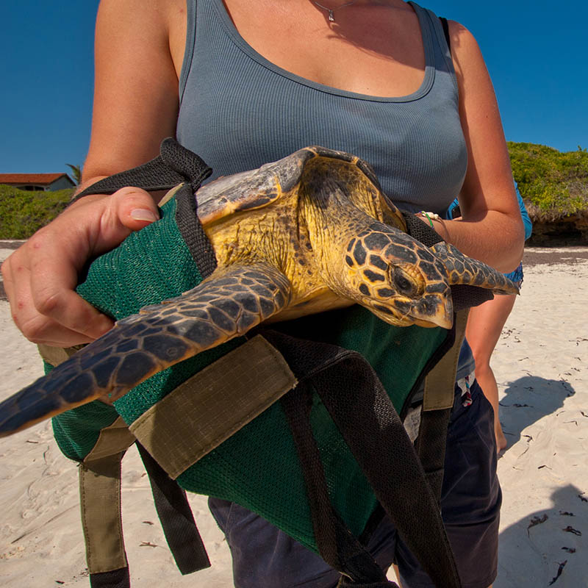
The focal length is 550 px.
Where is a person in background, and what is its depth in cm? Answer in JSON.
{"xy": [492, 328], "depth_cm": 147.5}
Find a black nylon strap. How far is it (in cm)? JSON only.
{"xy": [320, 500], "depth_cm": 48.6}
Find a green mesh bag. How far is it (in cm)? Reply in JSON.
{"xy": [270, 431], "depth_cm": 47.6}
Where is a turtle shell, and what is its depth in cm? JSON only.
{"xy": [273, 184], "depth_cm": 57.4}
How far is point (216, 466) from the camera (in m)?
0.455
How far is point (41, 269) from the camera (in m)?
0.472
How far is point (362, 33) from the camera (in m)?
0.680
